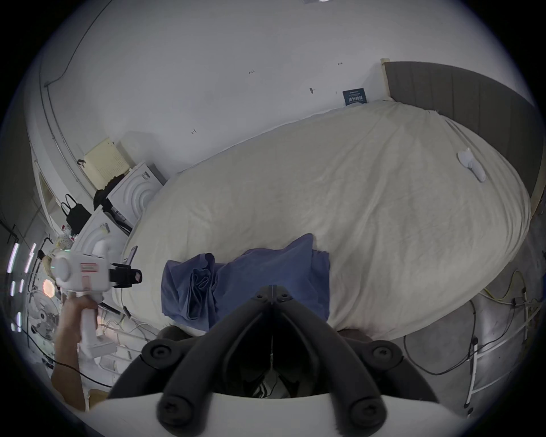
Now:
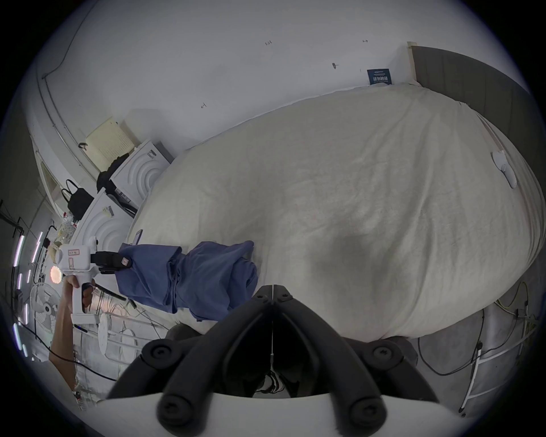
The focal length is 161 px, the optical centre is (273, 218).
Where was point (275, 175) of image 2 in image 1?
[249, 197]
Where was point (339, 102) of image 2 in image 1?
[313, 126]
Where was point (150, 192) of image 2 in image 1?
[144, 212]
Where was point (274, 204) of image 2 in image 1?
[247, 220]
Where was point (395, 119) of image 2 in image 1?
[359, 138]
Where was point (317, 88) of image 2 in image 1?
[296, 113]
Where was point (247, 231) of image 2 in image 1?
[223, 246]
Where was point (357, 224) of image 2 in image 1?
[310, 232]
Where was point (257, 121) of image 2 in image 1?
[241, 147]
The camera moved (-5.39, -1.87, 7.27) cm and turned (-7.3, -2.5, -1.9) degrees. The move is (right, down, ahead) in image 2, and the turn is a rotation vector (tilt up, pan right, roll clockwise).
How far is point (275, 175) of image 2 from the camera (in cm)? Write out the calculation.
In image 1: (249, 197)
Lens distortion: small
Corrected for the turn = (249, 197) rotated by (7.3, 2.5, 1.9) degrees = (257, 175)
Parallax in x = 257 - 275 = -18 px
Pixels from centre = 257 - 273 = -16 px
Depth = (focal length · move right - pixels from centre · move ahead) / parallax = (161 · (-5.39) - (-16) · 7.27) / (-18) = (-867.79 - (-116.32)) / (-18) = -751.47 / (-18) = 41.7 cm
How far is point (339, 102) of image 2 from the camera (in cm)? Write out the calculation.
In image 1: (313, 126)
Lens distortion: too large to triangulate
Depth by eye ≈ 58.8 cm
